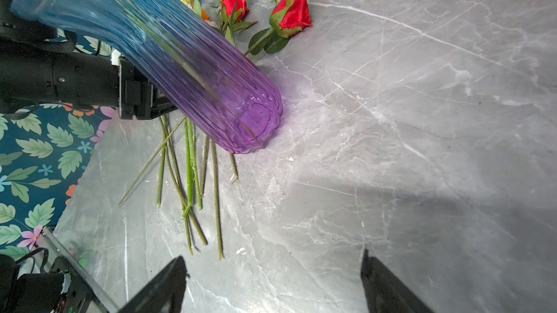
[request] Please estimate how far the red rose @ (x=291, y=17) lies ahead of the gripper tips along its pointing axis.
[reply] 28.5 centimeters
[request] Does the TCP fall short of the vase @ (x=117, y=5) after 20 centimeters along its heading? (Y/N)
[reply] N
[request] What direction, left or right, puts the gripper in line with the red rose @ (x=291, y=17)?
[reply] Right
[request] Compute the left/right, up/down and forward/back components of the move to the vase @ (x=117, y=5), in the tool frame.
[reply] 10.9 centimeters to the left, 10.6 centimeters up and 11.5 centimeters forward
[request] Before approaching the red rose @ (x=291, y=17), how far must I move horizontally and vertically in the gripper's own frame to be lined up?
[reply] 3.0 centimeters to the right and 11.1 centimeters up
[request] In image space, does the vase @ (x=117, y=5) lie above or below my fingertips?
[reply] Above
